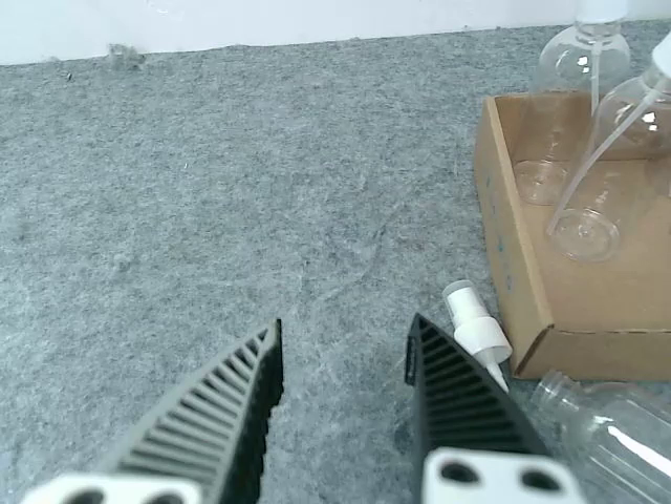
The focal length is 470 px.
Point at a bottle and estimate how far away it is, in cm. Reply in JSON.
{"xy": [615, 427], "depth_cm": 20.8}
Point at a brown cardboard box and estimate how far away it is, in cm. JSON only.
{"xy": [581, 319], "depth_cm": 24.4}
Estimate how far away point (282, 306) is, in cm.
26.0
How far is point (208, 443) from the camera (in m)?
0.08
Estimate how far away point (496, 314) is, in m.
0.25
